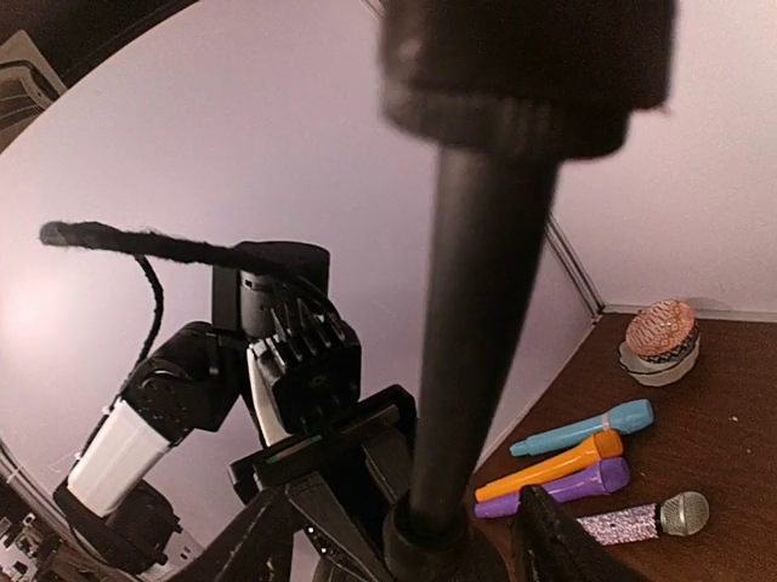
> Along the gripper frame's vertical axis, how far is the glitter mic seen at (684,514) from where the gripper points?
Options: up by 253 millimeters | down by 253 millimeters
down by 253 millimeters
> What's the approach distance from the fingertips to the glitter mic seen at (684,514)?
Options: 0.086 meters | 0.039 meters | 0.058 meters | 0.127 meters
0.127 meters
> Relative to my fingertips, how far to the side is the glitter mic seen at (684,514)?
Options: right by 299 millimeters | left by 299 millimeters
right by 299 millimeters
